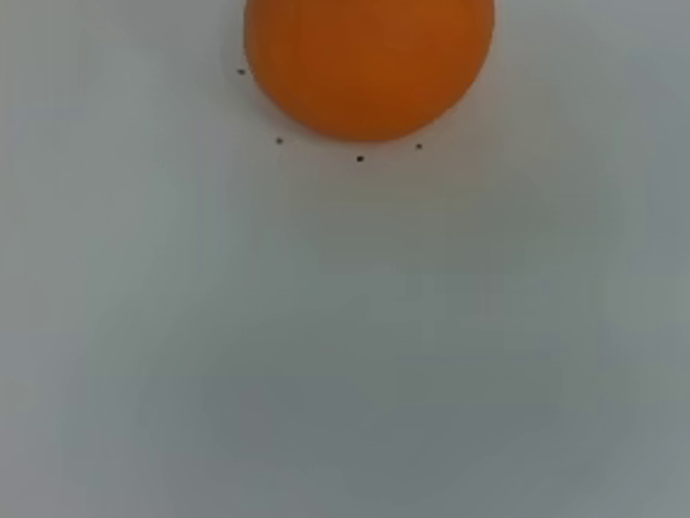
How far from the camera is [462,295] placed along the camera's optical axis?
17.49 inches

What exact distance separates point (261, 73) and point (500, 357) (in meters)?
0.129

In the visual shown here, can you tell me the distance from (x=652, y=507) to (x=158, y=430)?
140mm

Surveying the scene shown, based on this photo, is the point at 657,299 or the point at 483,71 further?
the point at 483,71

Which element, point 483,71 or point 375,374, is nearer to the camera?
point 375,374

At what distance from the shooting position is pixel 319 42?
1.489ft

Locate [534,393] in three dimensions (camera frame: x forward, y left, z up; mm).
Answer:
(419, -55, -39)

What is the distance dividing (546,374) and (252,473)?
9.0cm

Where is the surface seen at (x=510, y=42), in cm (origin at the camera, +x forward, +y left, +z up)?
(52.0, -5.9, 7.8)

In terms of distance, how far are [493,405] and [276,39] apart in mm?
139

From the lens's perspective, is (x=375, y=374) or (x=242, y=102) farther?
(x=242, y=102)

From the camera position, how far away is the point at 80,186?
18.99 inches

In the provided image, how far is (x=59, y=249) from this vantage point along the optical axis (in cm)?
46.4

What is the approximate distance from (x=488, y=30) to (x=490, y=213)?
0.207ft

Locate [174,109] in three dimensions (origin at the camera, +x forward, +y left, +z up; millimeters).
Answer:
(504, 59, 52)

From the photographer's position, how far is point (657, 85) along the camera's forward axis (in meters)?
0.502

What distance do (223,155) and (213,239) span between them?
0.123 ft

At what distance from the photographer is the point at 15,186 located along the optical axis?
1.587ft

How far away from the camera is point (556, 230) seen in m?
0.460

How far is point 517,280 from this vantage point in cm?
44.8

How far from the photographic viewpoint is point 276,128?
49.6 cm
